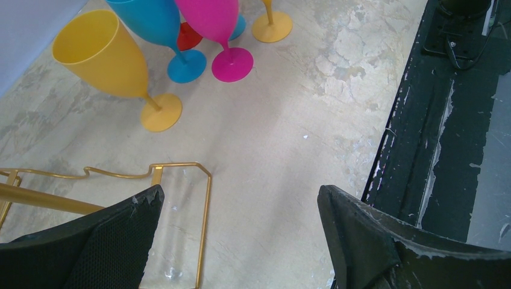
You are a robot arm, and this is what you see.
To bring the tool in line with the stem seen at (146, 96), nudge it left.
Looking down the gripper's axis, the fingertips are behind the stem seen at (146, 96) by 9.2 inches.
